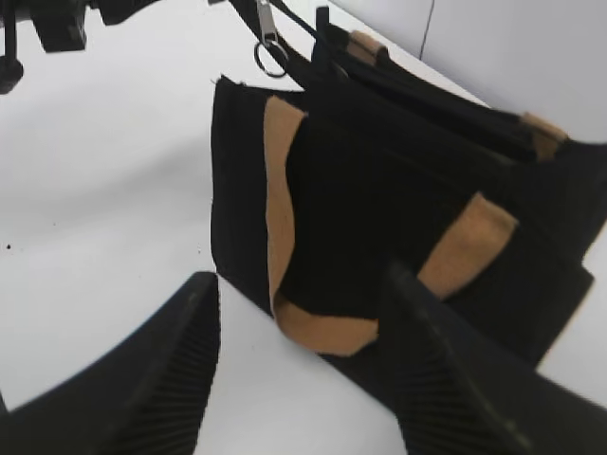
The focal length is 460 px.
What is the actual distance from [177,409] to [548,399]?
0.200 ft

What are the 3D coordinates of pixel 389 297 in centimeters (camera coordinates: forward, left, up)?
(11.0, -2.0, -2.1)

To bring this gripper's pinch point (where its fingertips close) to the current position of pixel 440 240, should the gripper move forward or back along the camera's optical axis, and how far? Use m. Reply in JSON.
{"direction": "forward", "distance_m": 0.140}

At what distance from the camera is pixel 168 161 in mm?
501

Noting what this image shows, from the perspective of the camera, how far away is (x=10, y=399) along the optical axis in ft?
1.189

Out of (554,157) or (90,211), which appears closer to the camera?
(554,157)

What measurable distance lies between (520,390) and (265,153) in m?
0.236

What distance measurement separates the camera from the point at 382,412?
0.353 meters

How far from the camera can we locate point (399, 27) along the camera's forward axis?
668 mm

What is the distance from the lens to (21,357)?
382mm

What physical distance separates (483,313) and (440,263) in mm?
38

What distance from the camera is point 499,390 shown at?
6.9 cm

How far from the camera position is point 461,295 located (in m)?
0.267

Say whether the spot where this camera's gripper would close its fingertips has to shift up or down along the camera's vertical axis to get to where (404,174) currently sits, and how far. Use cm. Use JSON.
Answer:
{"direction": "up", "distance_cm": 4.6}

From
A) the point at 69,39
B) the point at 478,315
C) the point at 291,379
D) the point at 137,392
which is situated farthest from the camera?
the point at 291,379

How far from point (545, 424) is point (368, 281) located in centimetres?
24.9

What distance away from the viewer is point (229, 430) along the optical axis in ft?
1.144

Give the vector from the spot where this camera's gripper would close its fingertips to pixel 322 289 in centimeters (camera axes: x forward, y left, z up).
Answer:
(21.0, -1.4, -3.1)

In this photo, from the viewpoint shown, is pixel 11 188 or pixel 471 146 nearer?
pixel 471 146

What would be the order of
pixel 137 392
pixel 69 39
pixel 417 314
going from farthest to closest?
1. pixel 69 39
2. pixel 417 314
3. pixel 137 392

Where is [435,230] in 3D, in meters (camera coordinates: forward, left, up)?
(0.262, -0.073, -0.012)

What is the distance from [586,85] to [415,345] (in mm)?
520

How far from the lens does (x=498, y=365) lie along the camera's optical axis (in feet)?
0.252

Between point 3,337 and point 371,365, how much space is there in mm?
305

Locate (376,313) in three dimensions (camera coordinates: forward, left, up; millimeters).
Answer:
(312, -47, -69)

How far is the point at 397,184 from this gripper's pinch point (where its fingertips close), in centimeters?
16.2

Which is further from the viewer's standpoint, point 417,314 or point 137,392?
point 417,314
